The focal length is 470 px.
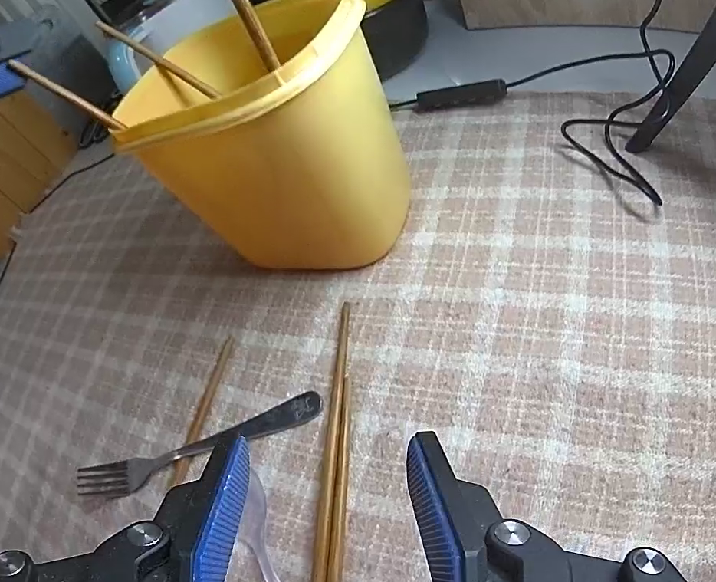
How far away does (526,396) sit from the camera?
211mm

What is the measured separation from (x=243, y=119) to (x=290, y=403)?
0.152 meters

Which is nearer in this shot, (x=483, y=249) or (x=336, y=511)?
(x=336, y=511)

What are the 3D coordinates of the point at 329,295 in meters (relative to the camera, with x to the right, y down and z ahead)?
(-0.017, 0.003, 0.288)

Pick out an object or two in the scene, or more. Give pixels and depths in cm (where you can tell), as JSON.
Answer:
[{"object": "single chopstick", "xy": [206, 403], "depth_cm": 27.3}, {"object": "yellow bucket", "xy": [291, 172], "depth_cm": 21.8}, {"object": "cable", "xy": [605, 142]}, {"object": "clear plastic spoon", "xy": [256, 518]}, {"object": "fork", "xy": [276, 416], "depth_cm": 25.2}]

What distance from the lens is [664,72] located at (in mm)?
298

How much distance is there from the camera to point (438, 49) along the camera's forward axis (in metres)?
0.412

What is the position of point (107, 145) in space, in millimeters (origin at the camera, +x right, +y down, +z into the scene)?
(-362, -220, 600)

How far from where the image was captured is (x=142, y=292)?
361 mm

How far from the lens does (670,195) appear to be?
0.238m

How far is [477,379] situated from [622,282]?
95 mm

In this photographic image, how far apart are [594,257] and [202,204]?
8.71 inches

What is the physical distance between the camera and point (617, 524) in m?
0.162

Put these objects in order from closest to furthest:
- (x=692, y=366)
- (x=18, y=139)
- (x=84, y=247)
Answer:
(x=692, y=366), (x=84, y=247), (x=18, y=139)

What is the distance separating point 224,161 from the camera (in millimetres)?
213

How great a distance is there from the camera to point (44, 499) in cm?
28.0

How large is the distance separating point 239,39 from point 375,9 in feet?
0.458

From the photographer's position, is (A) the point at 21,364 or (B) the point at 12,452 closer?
(B) the point at 12,452
